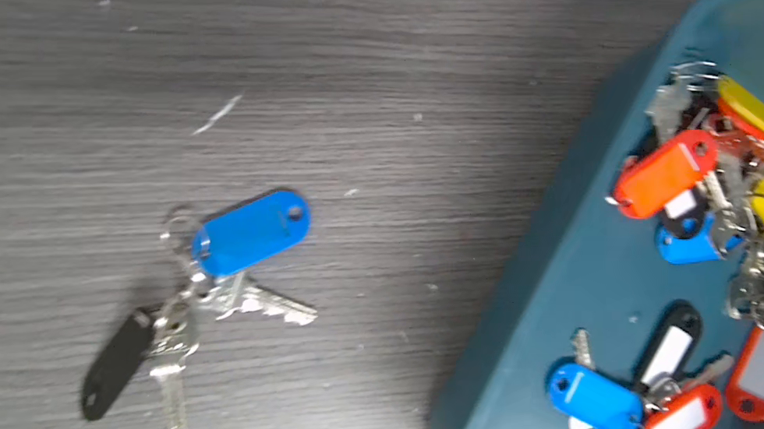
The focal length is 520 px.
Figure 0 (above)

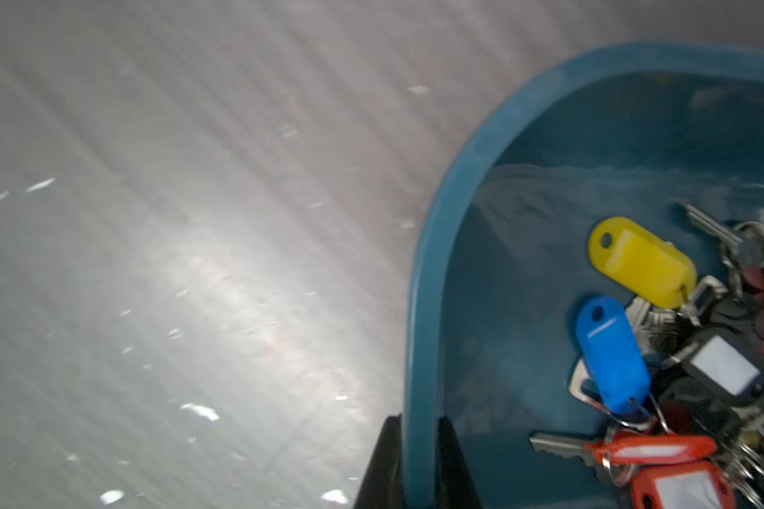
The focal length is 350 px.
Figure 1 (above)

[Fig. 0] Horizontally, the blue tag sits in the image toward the left.
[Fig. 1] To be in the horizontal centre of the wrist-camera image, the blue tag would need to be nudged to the left.
